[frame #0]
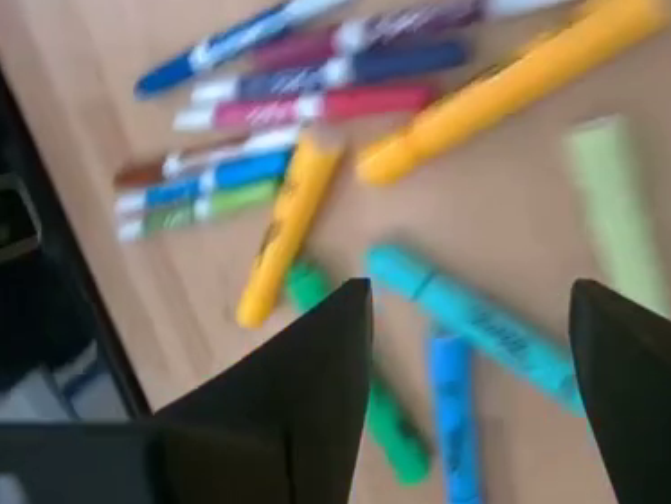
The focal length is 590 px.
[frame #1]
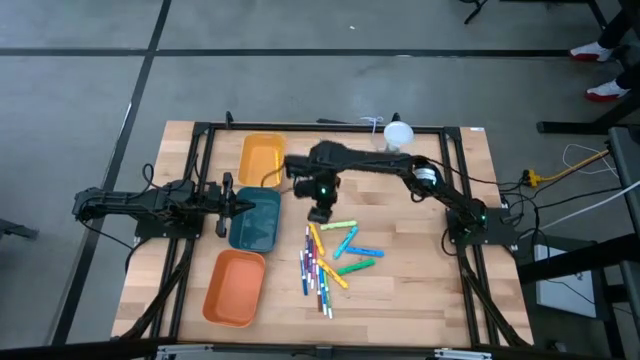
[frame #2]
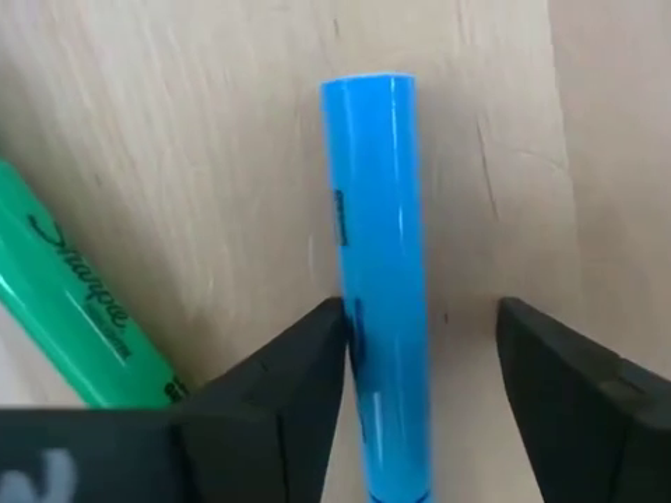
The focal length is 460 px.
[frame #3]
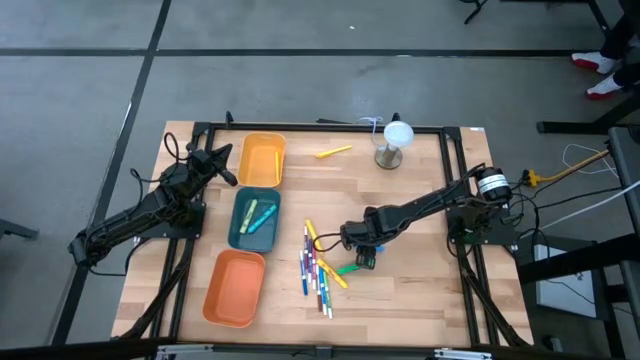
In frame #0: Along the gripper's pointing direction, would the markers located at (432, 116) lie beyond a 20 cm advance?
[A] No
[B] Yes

A

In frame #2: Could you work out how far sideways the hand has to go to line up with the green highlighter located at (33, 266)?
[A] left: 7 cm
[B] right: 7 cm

A

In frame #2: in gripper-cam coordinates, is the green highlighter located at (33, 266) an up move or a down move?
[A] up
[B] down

A

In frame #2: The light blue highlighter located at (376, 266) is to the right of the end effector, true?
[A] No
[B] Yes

A

